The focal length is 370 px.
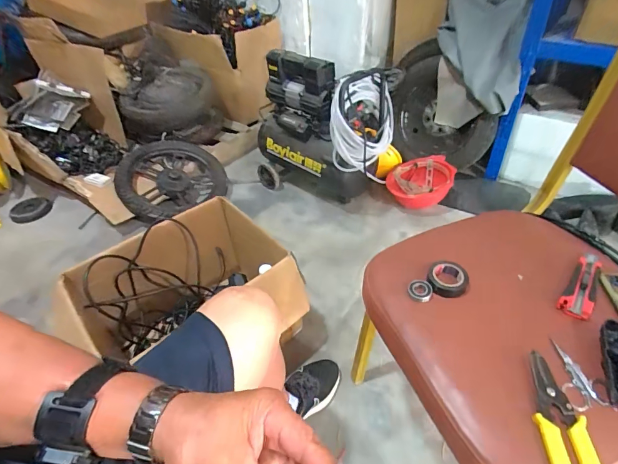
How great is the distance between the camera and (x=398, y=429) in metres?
0.811

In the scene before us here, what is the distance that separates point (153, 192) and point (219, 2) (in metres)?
0.935

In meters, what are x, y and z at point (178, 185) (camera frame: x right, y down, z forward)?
(-0.475, -0.172, 1.386)

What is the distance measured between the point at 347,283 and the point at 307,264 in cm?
13.9

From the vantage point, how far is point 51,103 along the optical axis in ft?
4.753

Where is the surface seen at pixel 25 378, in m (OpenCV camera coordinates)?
(-0.210, 0.109, 0.290)

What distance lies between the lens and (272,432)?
0.256 meters

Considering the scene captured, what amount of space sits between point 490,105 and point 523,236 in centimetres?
88.3

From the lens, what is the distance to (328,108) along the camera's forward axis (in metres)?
1.184

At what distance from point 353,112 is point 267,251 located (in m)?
0.524

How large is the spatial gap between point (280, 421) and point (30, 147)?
58.02 inches

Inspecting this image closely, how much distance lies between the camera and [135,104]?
149.0cm

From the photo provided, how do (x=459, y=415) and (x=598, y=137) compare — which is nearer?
(x=459, y=415)

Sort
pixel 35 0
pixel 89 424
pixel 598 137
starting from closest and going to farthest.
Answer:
1. pixel 89 424
2. pixel 598 137
3. pixel 35 0

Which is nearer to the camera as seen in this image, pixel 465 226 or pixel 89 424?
pixel 89 424

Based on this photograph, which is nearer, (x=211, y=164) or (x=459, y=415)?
(x=459, y=415)

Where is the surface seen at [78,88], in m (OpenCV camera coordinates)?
(-0.924, -0.580, 1.554)

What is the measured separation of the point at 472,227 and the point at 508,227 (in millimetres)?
58

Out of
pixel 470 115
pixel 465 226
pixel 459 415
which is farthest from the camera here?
pixel 470 115

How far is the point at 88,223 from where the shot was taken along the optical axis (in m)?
1.376

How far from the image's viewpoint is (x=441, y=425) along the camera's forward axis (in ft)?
1.389

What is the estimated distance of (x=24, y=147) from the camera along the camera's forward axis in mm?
1325

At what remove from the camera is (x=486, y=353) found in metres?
0.466
